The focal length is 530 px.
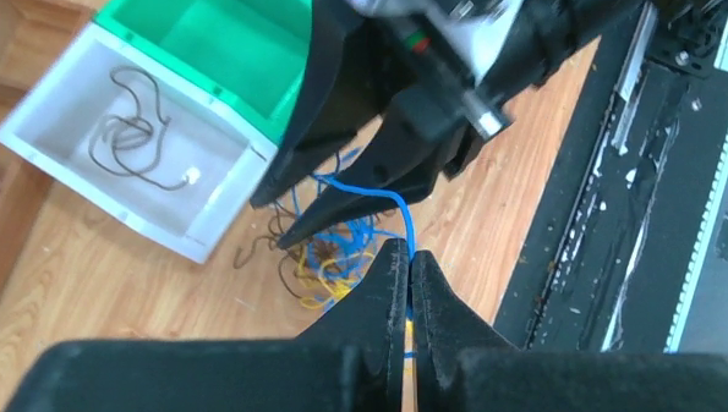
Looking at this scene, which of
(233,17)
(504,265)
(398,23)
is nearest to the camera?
(398,23)

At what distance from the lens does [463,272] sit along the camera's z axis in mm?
487

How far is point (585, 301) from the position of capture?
0.478m

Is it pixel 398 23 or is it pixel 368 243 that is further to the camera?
pixel 368 243

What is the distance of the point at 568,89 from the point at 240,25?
1.107ft

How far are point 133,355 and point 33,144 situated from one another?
0.499 meters

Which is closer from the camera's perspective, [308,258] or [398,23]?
[398,23]

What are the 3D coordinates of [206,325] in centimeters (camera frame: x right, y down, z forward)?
(-13.8, 10.6, 48.3)

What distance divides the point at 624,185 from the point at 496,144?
0.437 ft

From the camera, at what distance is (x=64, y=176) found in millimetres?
430

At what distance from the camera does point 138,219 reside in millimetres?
423

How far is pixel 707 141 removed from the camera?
501 mm

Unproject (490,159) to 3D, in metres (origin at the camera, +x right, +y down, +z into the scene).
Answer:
(0.124, -0.045, 0.507)

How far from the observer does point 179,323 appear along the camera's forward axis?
0.484 metres

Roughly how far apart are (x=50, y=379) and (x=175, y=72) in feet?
1.468

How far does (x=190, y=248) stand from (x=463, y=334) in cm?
40.2

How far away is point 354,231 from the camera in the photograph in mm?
482

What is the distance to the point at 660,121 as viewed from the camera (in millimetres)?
509

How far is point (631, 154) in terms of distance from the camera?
0.504m

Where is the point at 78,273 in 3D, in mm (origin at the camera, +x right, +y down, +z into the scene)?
(-252, 60, 494)

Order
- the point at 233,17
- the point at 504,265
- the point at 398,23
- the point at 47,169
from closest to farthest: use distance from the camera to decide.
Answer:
the point at 398,23 → the point at 47,169 → the point at 504,265 → the point at 233,17

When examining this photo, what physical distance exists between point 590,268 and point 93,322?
0.452m

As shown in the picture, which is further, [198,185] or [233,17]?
[233,17]
